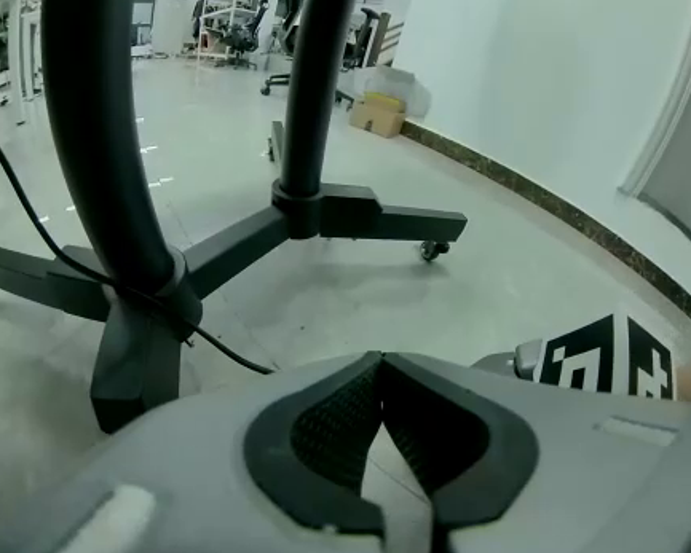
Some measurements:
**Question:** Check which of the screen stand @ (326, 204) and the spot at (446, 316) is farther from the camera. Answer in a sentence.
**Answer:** I think the spot at (446, 316).

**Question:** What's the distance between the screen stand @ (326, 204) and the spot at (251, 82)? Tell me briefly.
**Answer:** Around 2.354 metres, point to point.

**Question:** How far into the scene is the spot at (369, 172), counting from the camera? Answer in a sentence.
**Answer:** The camera is 0.718 metres from the spot at (369, 172).

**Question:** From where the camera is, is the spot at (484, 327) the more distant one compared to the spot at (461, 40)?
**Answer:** No

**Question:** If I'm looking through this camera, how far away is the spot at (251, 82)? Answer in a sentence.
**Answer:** The camera is 1.730 metres from the spot at (251, 82).

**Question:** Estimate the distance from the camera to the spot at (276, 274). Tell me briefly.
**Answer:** About 0.359 metres from the camera.

